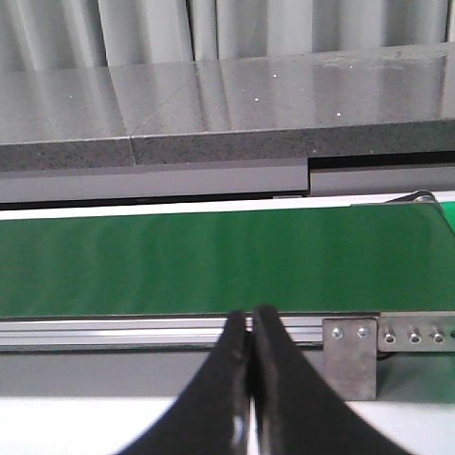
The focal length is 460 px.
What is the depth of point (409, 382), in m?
0.30
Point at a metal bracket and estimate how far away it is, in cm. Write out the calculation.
Location: (355, 356)
Endpoints: (324, 359), (376, 359)
Apparent size = 376 - 324 = 52 px
Real size ≈ 3.0 cm
Distance = focal length * real size / apparent size = 460 * 3.0 / 52 = 26.5 cm
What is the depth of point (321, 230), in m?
0.36
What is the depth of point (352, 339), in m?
0.27
